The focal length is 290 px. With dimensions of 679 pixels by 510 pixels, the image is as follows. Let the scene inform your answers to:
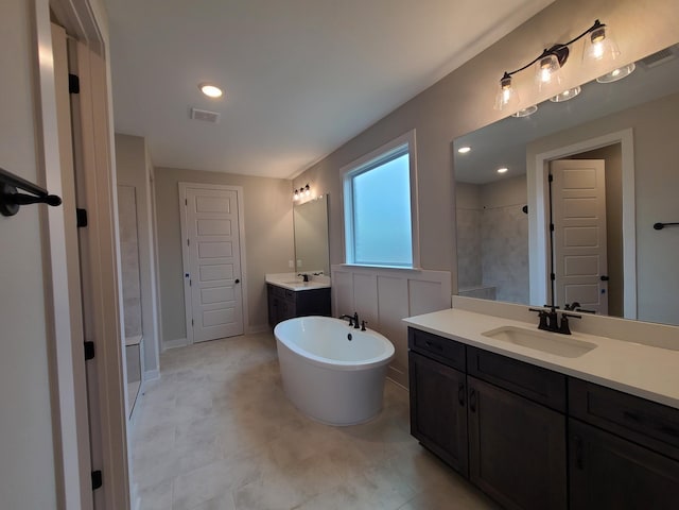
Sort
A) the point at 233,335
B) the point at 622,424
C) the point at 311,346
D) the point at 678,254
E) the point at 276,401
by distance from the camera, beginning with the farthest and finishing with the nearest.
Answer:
the point at 233,335 → the point at 311,346 → the point at 276,401 → the point at 678,254 → the point at 622,424

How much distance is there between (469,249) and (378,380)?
3.98 feet

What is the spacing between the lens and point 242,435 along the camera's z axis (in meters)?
2.13

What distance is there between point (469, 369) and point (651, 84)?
5.12 ft

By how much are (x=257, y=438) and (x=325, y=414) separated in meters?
0.52

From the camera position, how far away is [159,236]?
13.2ft

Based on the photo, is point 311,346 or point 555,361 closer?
point 555,361

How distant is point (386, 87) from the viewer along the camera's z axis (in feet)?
7.48

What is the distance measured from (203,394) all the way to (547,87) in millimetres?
3533

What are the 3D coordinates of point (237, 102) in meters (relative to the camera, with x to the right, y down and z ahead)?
(-0.86, -1.29, 2.42)

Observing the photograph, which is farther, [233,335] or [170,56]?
[233,335]

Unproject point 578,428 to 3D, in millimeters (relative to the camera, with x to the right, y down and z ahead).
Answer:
(935, 678, 1119)

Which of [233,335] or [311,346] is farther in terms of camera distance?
[233,335]

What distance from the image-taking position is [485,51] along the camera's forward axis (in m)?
1.85

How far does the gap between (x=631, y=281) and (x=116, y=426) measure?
100 inches

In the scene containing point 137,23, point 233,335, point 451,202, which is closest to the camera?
point 137,23

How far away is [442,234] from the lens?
2232mm

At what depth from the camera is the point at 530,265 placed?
1.78 metres

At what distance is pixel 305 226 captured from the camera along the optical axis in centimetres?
456

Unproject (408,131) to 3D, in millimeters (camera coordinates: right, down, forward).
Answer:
(605, -1075, 2490)

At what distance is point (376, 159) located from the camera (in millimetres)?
2980

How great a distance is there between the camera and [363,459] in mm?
1850

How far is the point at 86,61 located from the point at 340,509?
8.17ft
